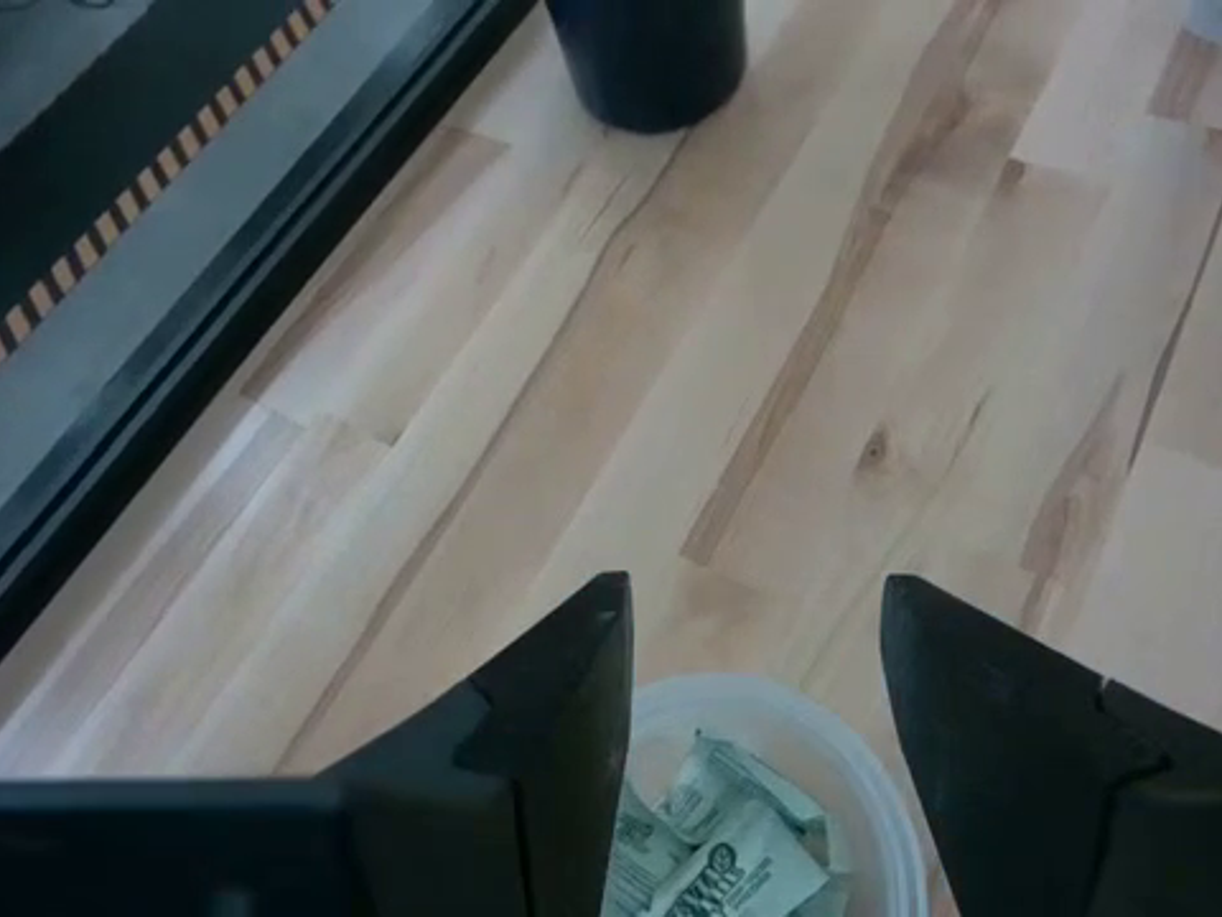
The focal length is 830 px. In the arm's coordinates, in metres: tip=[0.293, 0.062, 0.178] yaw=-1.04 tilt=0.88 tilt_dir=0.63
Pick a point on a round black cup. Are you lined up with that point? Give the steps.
Round black cup: pixel (653, 49)
Going straight down, the gripper lands at: (779, 782)
Gap right in the picture ≈ -0.038 m
Gap up in the picture ≈ 0.296 m
Picture right, in the arm's axes = (cos(yaw), sin(yaw)) = (cos(-1.04), sin(-1.04)) = (0.506, -0.862)
Picture up, in the arm's axes = (-sin(yaw), cos(yaw)) = (0.862, 0.506)
Move = gap right × picture right + gap up × picture up = -0.038 × (0.506, -0.862) + 0.296 × (0.862, 0.506) = (0.236, 0.183) m
Target = tip + move = (0.293, 0.062) + (0.236, 0.183) = (0.529, 0.245) m
Distance to move = √(0.236² + 0.183²) = 0.299 m
Lined up (within 0.02 m)? 0.299 ≥ 0.02, so no
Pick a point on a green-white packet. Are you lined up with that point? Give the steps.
Green-white packet: pixel (747, 877)
Going straight down, the gripper lands at: (779, 782)
Gap right in the picture ≈ -0.011 m
Gap up in the picture ≈ -0.024 m
Picture right, in the arm's axes = (cos(yaw), sin(yaw)) = (cos(-1.04), sin(-1.04)) = (0.506, -0.862)
Picture up, in the arm's axes = (-sin(yaw), cos(yaw)) = (0.862, 0.506)
Move = gap right × picture right + gap up × picture up = -0.011 × (0.506, -0.862) + (-0.024) × (0.862, 0.506) = (-0.026, -0.003) m
Target = tip + move = (0.293, 0.062) + (-0.026, -0.003) = (0.267, 0.059) m
Distance to move = √((-0.026)² + (-0.003)²) = 0.026 m
Lined up (within 0.02 m)? 0.026 ≥ 0.02, so no
